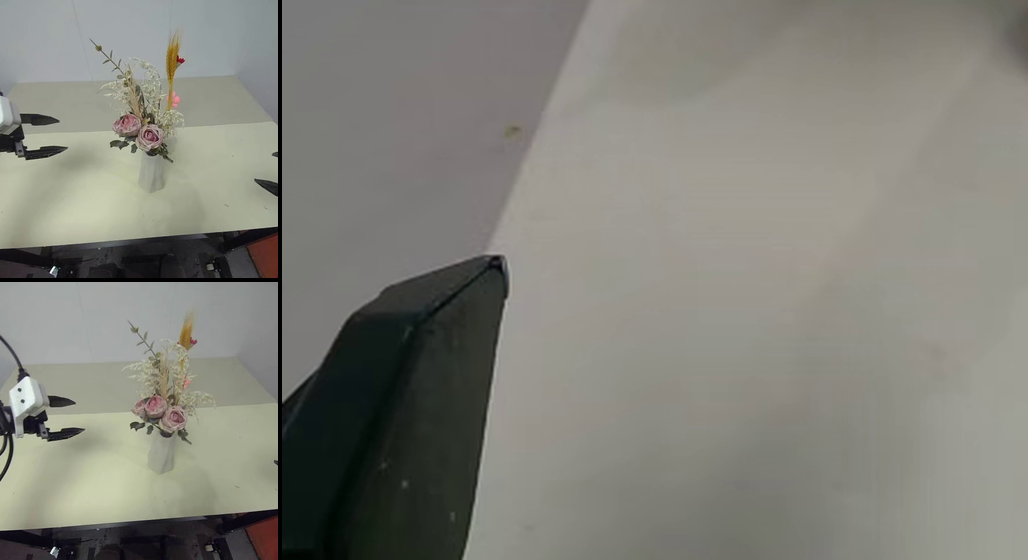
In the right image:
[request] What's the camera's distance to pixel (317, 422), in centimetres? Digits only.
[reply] 7
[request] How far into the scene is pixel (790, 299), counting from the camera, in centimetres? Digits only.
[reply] 32
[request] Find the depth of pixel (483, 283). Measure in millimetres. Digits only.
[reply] 96
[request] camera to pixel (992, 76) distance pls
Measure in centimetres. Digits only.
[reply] 32
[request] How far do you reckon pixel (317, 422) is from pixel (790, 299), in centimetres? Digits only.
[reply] 26
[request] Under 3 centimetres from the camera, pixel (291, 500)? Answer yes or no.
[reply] no
